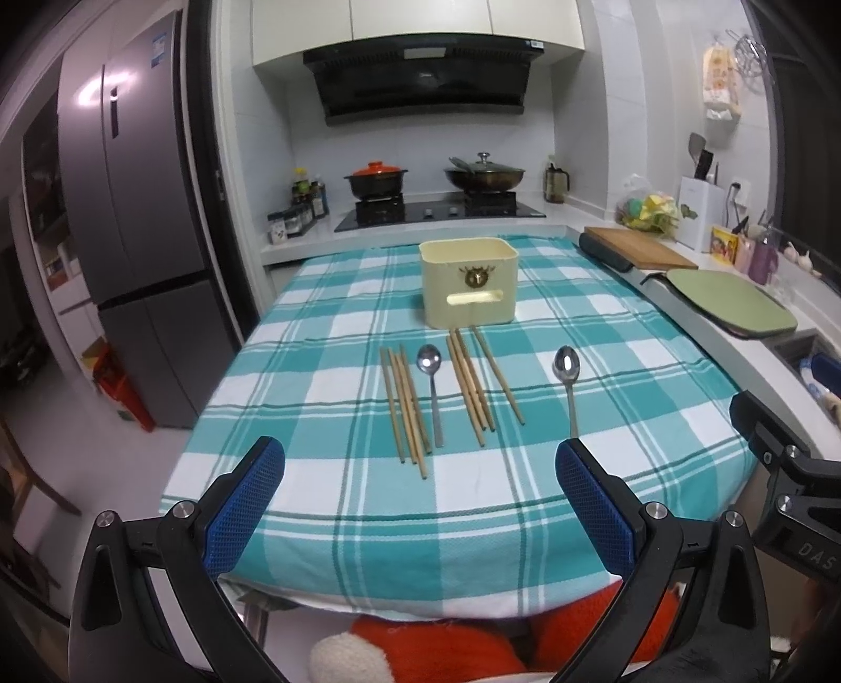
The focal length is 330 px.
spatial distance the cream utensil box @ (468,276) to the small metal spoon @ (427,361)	6.1 in.
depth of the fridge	40.5 in.
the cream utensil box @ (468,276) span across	6.2 in.
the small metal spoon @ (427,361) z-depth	18.3 in.
